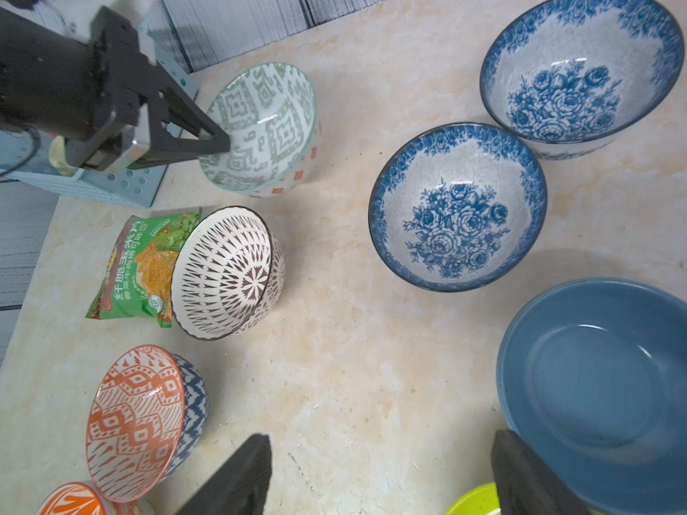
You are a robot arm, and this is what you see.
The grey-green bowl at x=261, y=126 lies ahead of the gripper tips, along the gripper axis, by 252 millimetres.
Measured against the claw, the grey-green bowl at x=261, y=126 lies left.
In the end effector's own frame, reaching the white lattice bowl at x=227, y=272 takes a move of 145 millimetres left, 38 millimetres down and 181 millimetres forward.
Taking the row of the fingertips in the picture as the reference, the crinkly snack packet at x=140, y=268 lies above it.
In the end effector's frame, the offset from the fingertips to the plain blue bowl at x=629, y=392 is 156 millimetres right, 57 millimetres down and 68 millimetres forward.
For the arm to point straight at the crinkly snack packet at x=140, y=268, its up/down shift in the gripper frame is 48 millimetres down.
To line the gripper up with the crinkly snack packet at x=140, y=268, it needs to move 253 millimetres left.
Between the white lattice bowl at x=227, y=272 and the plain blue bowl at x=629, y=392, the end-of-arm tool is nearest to the plain blue bowl.
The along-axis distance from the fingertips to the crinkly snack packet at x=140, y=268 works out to 209 millimetres.
